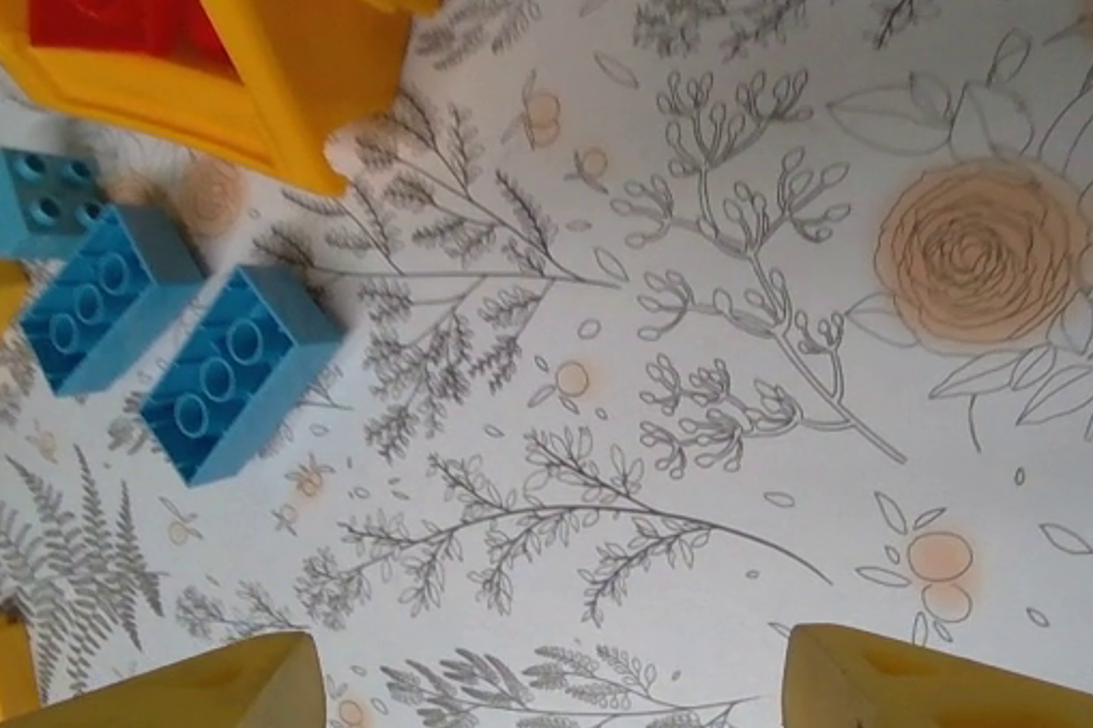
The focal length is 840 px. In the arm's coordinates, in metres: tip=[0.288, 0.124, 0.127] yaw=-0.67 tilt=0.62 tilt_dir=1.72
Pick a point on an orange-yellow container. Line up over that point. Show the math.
Orange-yellow container: at (312, 71)
Where the gripper would land: (776, 483)
Error right in the image ≈ -0.099 m
Error up in the image ≈ 0.099 m
Image right, in the arm's axes = (cos(yaw), sin(yaw)) = (cos(-0.67), sin(-0.67)) = (0.784, -0.621)
Image up, in the arm's axes = (-sin(yaw), cos(yaw)) = (0.621, 0.784)
Move = error right × image right + error up × image up = -0.099 × (0.784, -0.621) + 0.099 × (0.621, 0.784) = (-0.016, 0.139) m
Goal = tip + move = (0.288, 0.124) + (-0.016, 0.139) = (0.272, 0.263) m
Length of the move = √((-0.016)² + 0.139²) = 0.140 m
Lined up before the move (within 0.02 m)? 0.140 ≥ 0.02, so no
